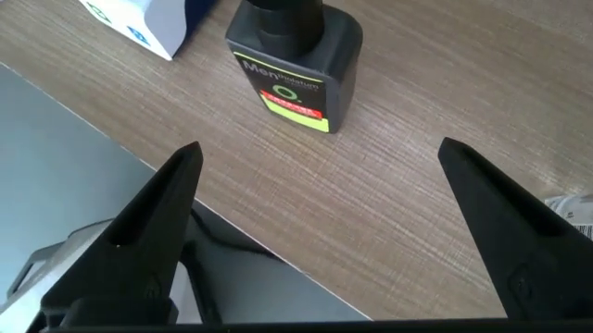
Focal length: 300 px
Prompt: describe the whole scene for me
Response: Two black gripper fingers reach in from the bottom over a wood-grain table. A dark bottle stands near the top, with part of a white and blue box at the top left and a pale object cut off at the right edge. Past the table's edge at the lower left there's a grey area with a black cable and something light-coloured.

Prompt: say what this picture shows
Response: A wrist-camera view of a gripper's two black fingers over a table with a dark bottle labelled "Men" near the top.

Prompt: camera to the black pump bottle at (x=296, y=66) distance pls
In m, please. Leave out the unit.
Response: 0.146

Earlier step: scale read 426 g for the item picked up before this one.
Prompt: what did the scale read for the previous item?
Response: It read 426 g.

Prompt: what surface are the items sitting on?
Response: a brown wood-grain tabletop

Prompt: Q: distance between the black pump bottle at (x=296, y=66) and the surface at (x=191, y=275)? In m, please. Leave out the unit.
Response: 0.751

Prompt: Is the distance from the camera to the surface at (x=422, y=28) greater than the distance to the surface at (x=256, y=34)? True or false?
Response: True

